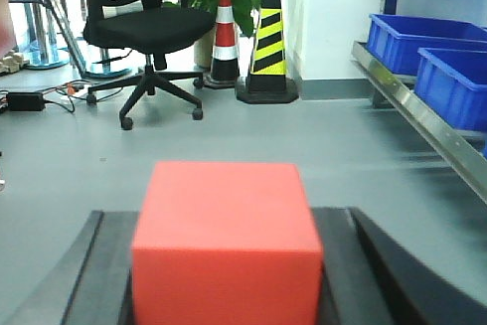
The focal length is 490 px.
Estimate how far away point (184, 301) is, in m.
0.083
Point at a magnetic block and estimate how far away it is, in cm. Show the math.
Location: (229, 248)
Opposite edges: (132, 262), (321, 262)
Size in pixels = 321 − 132 = 189 px
Physical size ≈ 3.1 cm
Depth = focal length × physical size ÷ size in pixels = 490 × 3.1 ÷ 189 = 8.0 cm
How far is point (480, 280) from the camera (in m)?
1.409
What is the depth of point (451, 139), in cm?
147.9
